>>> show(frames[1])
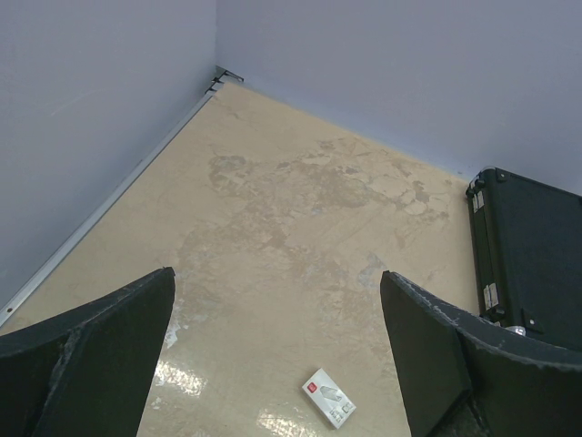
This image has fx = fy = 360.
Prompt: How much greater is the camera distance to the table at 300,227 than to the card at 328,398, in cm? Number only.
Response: 13.6

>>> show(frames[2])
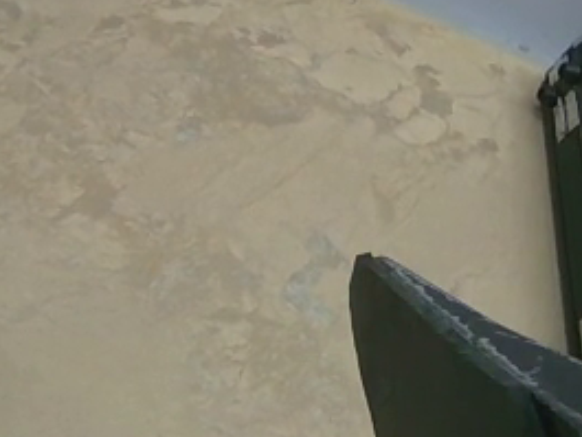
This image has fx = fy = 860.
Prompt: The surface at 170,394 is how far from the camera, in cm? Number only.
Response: 44.1

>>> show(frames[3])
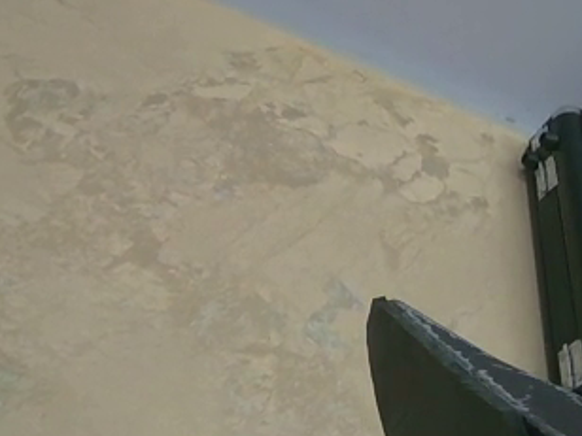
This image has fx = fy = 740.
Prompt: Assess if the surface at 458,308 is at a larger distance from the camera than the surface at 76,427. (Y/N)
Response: Y.

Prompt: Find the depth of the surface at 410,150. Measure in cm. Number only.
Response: 63.3

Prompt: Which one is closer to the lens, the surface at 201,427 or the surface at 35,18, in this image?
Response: surface at 201,427

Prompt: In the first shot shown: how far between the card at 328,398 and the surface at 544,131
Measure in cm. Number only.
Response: 52.4

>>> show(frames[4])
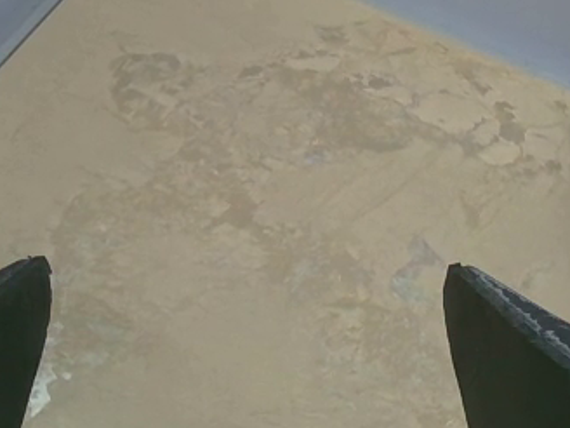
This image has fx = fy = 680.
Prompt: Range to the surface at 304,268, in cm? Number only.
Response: 47.8

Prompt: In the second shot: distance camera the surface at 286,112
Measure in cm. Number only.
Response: 57.1

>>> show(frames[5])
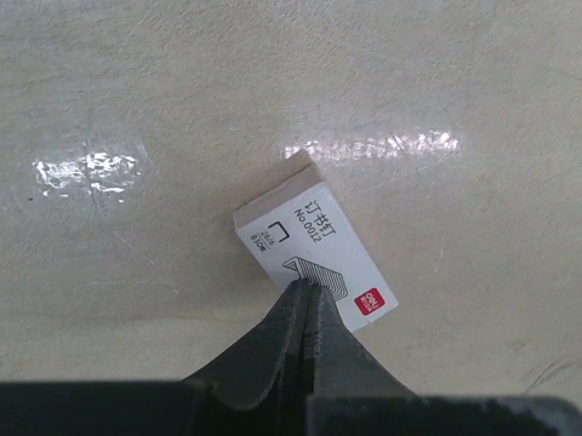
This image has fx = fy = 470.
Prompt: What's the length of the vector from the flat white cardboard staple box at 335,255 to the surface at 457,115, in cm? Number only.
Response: 6.2

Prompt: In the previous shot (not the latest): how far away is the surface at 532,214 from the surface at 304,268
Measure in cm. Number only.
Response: 20.5

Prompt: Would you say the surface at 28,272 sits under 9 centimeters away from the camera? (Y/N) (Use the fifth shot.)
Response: N.

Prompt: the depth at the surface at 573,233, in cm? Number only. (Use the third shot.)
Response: 56.2

